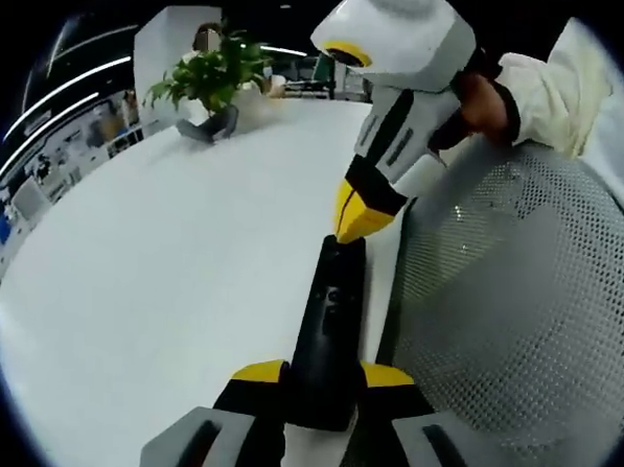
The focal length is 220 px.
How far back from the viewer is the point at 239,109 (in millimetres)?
525

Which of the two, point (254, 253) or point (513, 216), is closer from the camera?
point (513, 216)

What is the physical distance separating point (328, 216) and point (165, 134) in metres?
0.92

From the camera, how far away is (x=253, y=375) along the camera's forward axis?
0.258 feet

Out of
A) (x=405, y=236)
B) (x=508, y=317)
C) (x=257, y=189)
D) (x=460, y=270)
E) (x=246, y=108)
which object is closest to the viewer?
(x=508, y=317)

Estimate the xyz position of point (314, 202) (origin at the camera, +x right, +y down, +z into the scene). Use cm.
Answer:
(0.2, -3.7, 25.7)

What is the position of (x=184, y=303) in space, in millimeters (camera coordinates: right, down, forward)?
(-103, 53, 149)

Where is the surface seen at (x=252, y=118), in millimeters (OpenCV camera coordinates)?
(-179, -343, 576)

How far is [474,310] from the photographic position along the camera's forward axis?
0.10 metres

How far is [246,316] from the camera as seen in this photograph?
144mm

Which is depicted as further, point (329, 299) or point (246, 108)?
point (246, 108)

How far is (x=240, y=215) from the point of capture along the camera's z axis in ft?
0.78

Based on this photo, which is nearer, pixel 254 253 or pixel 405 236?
pixel 254 253

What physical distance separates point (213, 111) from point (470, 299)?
680 mm

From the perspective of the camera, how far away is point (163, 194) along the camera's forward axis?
0.29m

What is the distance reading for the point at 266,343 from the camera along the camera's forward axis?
0.422ft

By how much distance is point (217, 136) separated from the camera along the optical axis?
507 mm

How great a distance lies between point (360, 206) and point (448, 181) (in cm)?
12.0

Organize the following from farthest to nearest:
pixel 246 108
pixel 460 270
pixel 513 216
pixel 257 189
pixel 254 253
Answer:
pixel 246 108 > pixel 257 189 > pixel 254 253 > pixel 460 270 > pixel 513 216

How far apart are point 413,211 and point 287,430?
23.5 cm

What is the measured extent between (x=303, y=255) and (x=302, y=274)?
0.02 m

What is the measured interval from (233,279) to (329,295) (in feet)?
0.27

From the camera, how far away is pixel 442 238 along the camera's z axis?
162 millimetres
